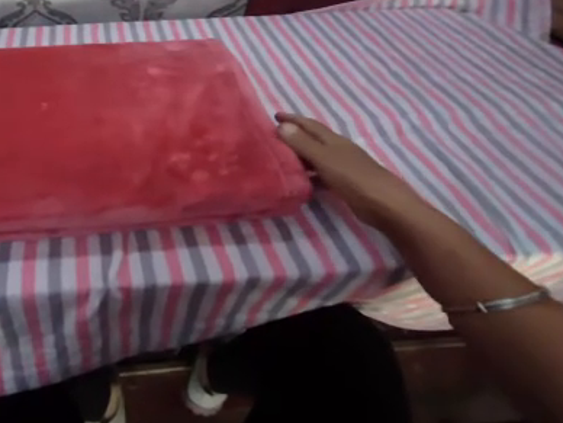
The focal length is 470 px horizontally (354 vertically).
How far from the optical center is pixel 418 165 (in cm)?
56.2

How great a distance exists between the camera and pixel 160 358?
41.01 inches

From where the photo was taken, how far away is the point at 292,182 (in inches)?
15.22

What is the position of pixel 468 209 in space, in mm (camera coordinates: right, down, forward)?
(161, -11, 534)

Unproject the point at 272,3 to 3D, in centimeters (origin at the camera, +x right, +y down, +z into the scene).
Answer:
(-0.2, -42.4, 71.2)

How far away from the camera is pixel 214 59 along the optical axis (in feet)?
1.564

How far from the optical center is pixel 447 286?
0.381m

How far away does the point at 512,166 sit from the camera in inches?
23.66

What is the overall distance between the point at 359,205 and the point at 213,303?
0.545ft

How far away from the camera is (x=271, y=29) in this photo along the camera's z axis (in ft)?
2.296

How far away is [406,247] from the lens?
386 mm

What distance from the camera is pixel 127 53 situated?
0.461 metres

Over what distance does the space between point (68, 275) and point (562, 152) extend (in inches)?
21.84

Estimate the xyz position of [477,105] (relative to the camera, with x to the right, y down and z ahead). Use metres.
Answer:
(0.226, -0.174, 0.660)
